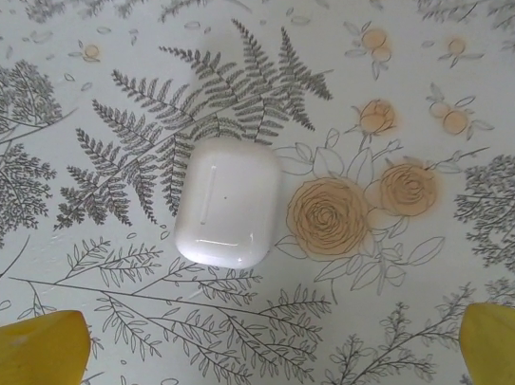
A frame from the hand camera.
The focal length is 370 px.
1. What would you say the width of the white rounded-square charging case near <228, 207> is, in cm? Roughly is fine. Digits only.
4
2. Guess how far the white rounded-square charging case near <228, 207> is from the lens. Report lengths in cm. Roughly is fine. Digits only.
16
